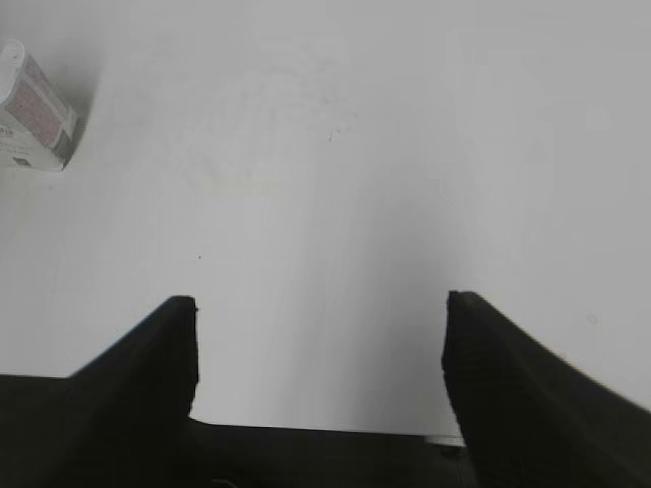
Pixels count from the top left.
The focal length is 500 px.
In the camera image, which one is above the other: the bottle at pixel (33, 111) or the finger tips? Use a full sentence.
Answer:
The bottle at pixel (33, 111) appears above the finger tips in the camera image.
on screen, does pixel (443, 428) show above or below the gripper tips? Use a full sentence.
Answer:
In the picture, pixel (443, 428) is below the gripper tips.
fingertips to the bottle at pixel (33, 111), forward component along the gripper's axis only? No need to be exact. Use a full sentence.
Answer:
The along-axis distance from the fingertips to the bottle at pixel (33, 111) works out to 26 cm.
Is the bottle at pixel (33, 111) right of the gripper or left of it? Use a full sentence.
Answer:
With respect to the fingers, the bottle at pixel (33, 111) is located on the left.
